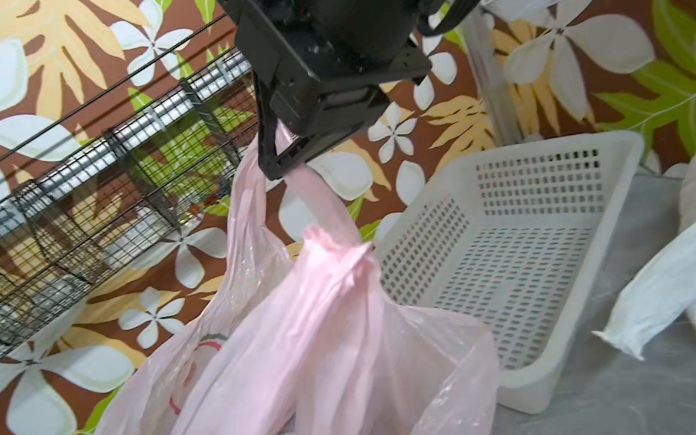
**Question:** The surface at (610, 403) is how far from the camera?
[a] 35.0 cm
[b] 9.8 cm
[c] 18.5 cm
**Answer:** [a] 35.0 cm

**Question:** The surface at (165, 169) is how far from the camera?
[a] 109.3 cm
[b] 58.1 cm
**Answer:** [b] 58.1 cm

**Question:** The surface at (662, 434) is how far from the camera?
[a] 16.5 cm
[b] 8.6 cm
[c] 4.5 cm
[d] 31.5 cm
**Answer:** [d] 31.5 cm

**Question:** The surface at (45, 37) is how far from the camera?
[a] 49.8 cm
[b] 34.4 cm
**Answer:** [a] 49.8 cm

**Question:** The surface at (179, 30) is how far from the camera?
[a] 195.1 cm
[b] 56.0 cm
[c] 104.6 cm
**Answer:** [b] 56.0 cm

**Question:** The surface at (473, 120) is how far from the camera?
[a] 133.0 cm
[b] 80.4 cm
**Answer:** [b] 80.4 cm

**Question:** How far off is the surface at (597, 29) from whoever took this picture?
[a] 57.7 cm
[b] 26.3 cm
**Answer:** [a] 57.7 cm

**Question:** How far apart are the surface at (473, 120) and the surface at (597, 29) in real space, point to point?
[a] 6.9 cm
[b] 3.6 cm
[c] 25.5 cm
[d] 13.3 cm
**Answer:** [c] 25.5 cm

